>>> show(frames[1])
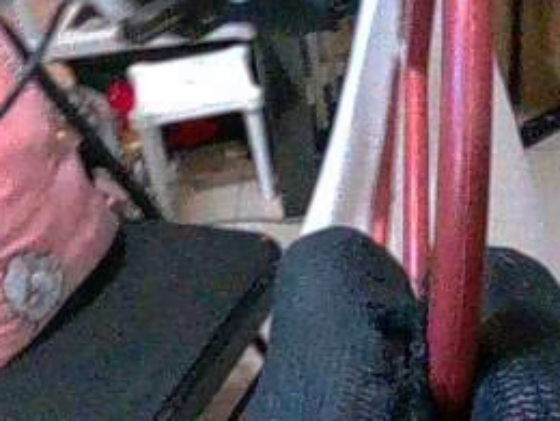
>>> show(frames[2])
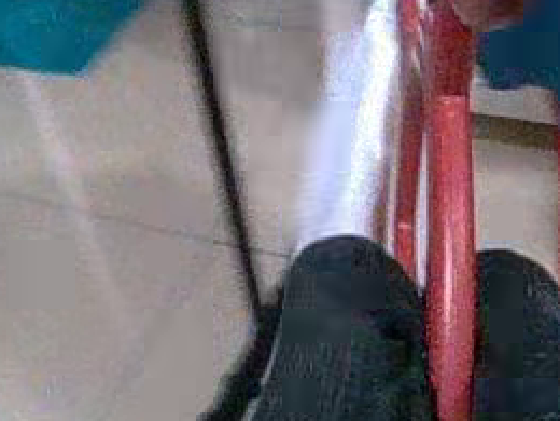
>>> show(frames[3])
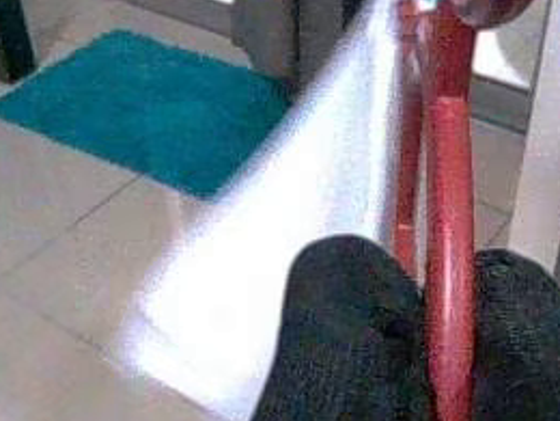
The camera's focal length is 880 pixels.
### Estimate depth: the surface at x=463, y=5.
about 2.7 inches

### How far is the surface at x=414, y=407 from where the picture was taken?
about 2.6 inches

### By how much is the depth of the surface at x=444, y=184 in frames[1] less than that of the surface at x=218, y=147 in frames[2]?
31.5 inches

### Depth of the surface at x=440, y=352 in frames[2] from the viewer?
about 2.8 inches

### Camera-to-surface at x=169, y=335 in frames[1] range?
about 37.8 inches

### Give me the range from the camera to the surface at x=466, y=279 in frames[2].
about 3.0 inches

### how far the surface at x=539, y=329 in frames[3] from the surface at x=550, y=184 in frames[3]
about 36.1 inches

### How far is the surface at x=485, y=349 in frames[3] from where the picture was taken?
about 2.9 inches

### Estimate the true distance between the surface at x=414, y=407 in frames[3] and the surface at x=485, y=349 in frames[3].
about 0.5 inches

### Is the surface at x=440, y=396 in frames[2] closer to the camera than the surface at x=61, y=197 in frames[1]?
yes

